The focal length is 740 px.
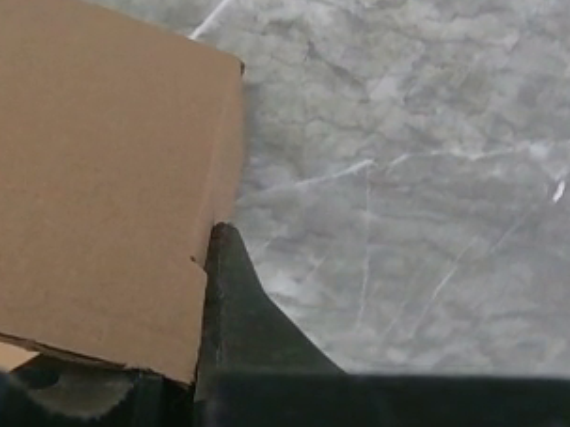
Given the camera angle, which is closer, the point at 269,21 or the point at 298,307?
the point at 269,21

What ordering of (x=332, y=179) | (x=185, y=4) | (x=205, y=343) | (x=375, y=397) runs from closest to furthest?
1. (x=375, y=397)
2. (x=205, y=343)
3. (x=185, y=4)
4. (x=332, y=179)

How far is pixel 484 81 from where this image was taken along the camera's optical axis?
0.978 feet

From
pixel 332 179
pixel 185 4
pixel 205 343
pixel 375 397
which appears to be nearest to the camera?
pixel 375 397

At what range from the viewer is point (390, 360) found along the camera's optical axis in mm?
313

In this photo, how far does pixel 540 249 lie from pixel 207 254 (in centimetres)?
22.7

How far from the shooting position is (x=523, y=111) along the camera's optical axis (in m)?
0.304

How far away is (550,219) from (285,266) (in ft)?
0.373

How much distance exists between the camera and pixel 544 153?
310 millimetres

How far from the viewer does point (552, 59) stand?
0.303 m

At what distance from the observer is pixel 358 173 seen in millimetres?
294

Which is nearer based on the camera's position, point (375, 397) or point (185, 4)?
point (375, 397)

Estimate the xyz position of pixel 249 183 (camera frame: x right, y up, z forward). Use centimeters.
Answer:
(-1.4, 1.2, 28.5)

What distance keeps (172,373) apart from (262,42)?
0.692 ft

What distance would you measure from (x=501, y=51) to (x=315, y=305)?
0.126 meters

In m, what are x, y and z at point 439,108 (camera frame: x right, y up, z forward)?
(0.061, 0.042, 0.296)

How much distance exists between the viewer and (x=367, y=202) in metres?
0.297

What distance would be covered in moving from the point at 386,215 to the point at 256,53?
0.083 m

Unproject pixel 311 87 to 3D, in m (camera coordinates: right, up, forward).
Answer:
(0.010, 0.049, 0.283)

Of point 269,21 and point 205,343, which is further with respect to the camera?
point 269,21

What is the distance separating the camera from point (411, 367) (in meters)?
0.316

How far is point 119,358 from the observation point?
0.275 feet

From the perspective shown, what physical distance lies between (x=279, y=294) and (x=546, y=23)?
152 mm
